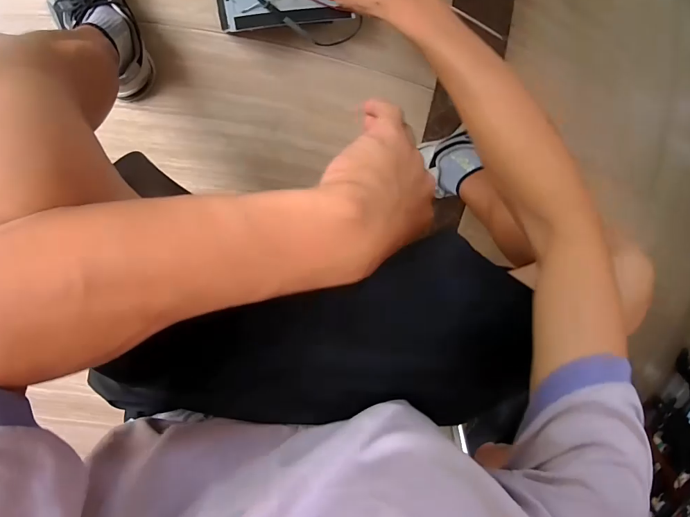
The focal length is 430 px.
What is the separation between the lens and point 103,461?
230 millimetres

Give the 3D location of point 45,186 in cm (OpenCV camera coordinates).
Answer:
(-13.7, -3.5, 16.1)

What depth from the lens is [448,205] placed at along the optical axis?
2.354 feet

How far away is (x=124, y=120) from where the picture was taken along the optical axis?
1.814 ft

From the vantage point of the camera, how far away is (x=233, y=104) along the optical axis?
1.997 ft

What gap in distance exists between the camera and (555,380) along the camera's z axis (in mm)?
255

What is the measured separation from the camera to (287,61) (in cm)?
62.3

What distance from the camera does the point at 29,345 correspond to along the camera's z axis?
142 mm

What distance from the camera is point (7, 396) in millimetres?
149

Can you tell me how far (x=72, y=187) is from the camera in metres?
0.173
